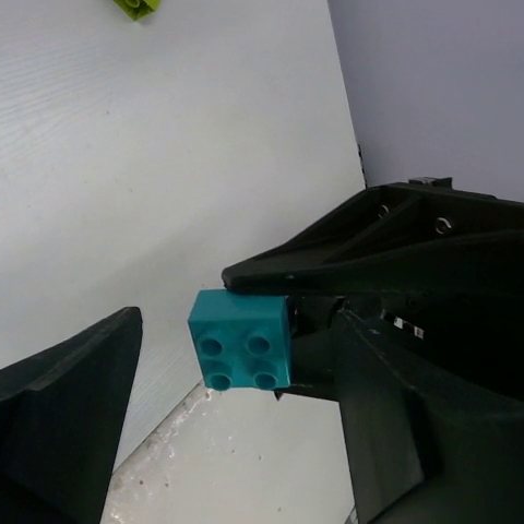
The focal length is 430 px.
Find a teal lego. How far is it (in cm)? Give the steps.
Pixel: (239, 332)
Edge pixels: (193, 340), (289, 340)
Span in pixels = 289 - 193 = 96 px
Physical span ~ 3.2 cm
Depth = focal length * physical span / span in pixels = 430 * 3.2 / 96 = 14.3 cm
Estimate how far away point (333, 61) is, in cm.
60.1
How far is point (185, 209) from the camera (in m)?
0.433
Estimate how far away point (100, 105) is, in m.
0.354
